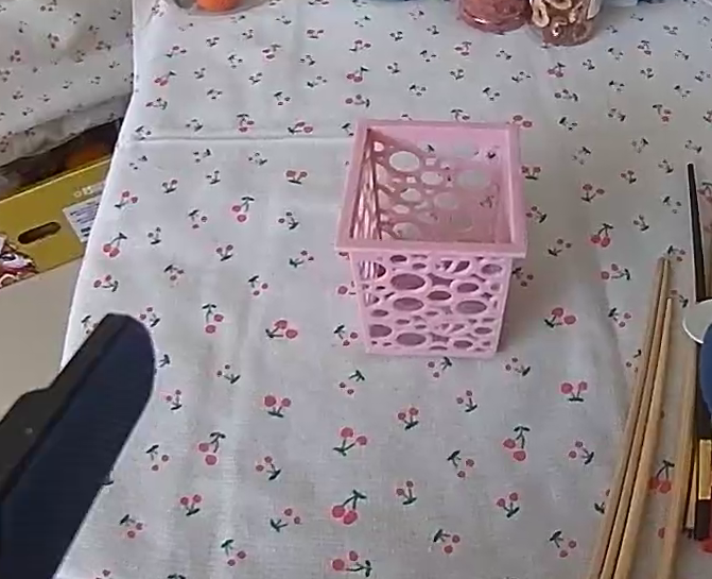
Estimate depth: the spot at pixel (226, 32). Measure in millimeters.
502 millimeters
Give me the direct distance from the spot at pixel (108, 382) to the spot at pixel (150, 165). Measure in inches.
14.1 inches
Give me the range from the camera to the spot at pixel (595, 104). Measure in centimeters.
43.4 centimeters
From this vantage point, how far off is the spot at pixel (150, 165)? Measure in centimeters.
42.9 centimeters
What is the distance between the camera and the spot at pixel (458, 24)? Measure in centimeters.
49.3 centimeters
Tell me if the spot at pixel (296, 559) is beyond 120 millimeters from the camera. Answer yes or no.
Yes
